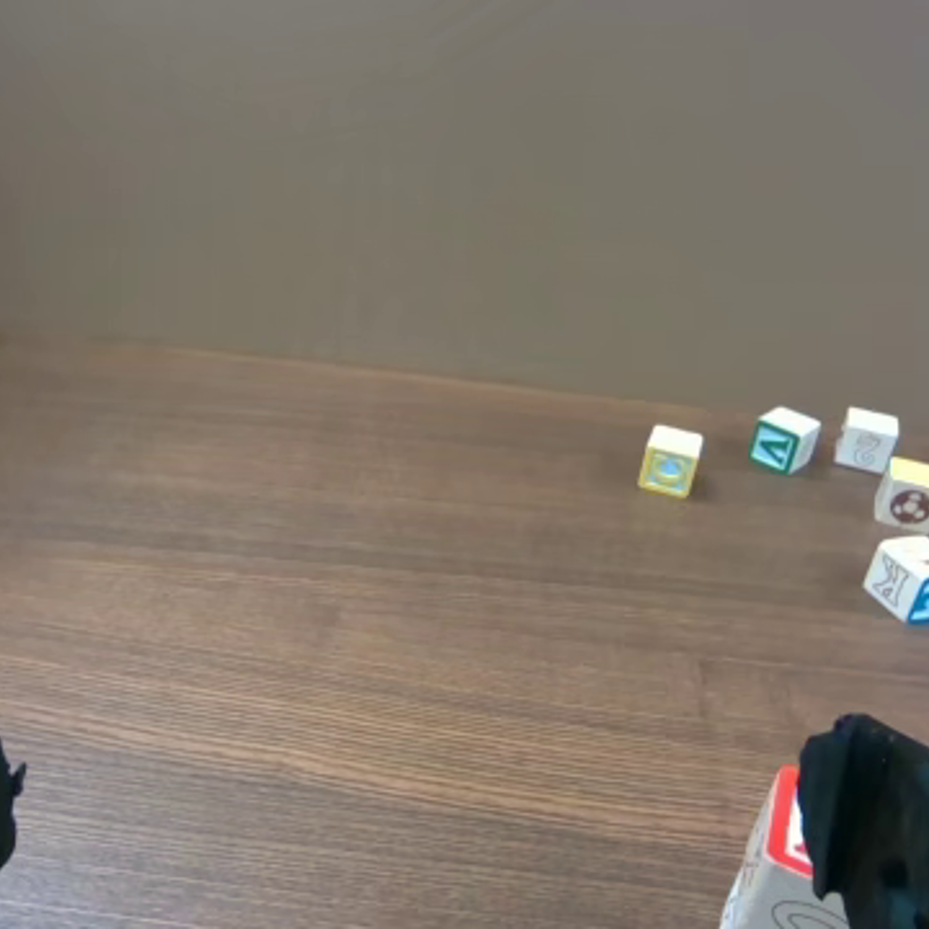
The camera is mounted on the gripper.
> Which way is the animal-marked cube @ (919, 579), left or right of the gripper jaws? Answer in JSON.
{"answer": "right"}
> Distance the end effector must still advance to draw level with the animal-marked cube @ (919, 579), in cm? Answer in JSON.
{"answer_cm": 26.3}
